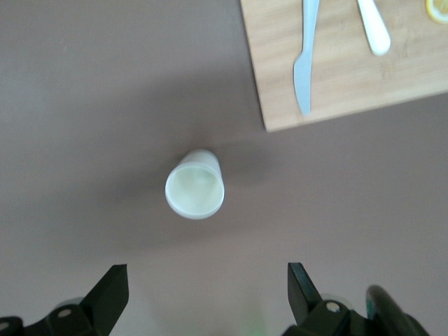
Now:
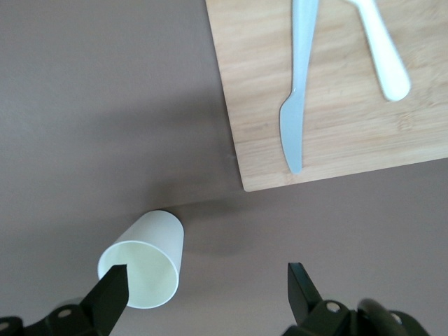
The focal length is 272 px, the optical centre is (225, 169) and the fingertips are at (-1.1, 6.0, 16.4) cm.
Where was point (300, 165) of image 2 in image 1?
[309, 108]
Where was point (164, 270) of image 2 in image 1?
[213, 183]
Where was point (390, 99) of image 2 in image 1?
[376, 53]
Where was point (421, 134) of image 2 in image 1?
[399, 80]
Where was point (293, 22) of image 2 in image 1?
out of view
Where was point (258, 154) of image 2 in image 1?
[277, 101]
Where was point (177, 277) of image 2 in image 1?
[224, 188]
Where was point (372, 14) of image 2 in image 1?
out of view
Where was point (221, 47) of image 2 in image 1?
[249, 16]
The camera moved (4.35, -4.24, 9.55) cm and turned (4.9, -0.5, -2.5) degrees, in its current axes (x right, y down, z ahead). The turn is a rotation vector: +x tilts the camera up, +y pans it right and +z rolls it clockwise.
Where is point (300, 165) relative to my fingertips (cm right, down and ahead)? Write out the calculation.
Same point in image 1: (309, 108)
Lens distortion: small
Without the rotation = (309, 108) rotated by (-4.9, 0.5, 2.5) degrees = (312, 136)
Shift in y = 136 - 165 = -29 px
Pixels from centre = 136 - 169 = -33 px
Depth = (focal length × move down - pixels from centre × move ahead) / shift = (272 × (-4.24) - (-33) × 9.55) / (-29) = (-1153.28 - (-315.15)) / (-29) = -838.13 / (-29) = 28.9 cm
Right of the camera = (x - centre x) × depth / focal length = (300 - 225) × 28.9 / 272 = 8.0 cm
Down from the camera = (y - centre y) × depth / focal length = (165 - 169) × 28.9 / 272 = -0.4 cm
Offset = (right, down, depth) - fingertips = (8.0, -0.4, 28.9) - (-1.1, 6.0, 16.4) = (9.1, -6.4, 12.5) cm
If I closed now, would that point be between the fingertips? no
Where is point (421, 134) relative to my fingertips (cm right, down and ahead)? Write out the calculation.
Same point in image 1: (399, 80)
Lens distortion: small
Without the rotation = (399, 80) rotated by (-4.9, 0.5, 2.5) degrees = (402, 112)
Shift in y = 112 - 134 = -22 px
Pixels from centre = 112 - 169 = -57 px
Depth = (focal length × move down - pixels from centre × move ahead) / shift = (272 × (-4.24) - (-57) × 9.55) / (-22) = (-1153.28 - (-544.35)) / (-22) = -608.93 / (-22) = 27.7 cm
Right of the camera ≈ 20.2 cm
Down from the camera ≈ -3.5 cm
Offset = (right, down, depth) - fingertips = (20.2, -3.5, 27.7) - (-1.1, 6.0, 16.4) = (21.3, -9.5, 11.3) cm
If I closed now, would that point be between the fingertips? no
